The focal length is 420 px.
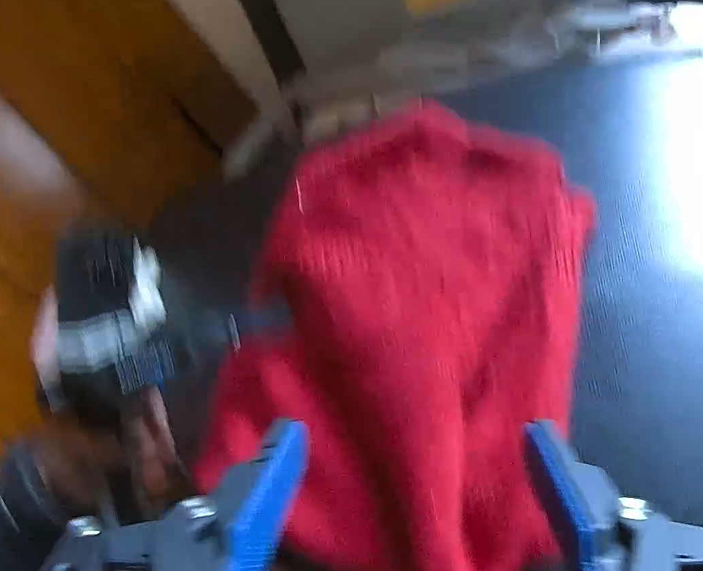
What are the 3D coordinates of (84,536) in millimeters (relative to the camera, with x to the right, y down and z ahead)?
(-62, 53, 66)

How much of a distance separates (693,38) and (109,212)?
4.869ft

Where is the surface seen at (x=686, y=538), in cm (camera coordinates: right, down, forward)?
(6.5, 5.0, 5.1)

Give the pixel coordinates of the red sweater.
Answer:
(427,312)

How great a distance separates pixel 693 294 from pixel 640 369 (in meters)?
0.06

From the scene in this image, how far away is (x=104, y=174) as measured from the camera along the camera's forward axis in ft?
3.64

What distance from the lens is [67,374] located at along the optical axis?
0.593ft

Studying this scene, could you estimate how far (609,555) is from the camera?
54mm

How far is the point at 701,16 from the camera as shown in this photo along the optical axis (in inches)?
16.27

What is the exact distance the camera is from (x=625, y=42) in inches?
19.78

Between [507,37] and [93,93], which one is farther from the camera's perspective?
[93,93]

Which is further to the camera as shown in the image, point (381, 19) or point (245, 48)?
point (245, 48)

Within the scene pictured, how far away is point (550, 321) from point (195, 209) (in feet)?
2.45

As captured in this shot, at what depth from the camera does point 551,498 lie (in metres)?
0.08

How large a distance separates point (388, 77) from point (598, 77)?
54.3 centimetres

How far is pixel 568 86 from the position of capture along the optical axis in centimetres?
35.8

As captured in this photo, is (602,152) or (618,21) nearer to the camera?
(602,152)

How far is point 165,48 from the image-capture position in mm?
1269
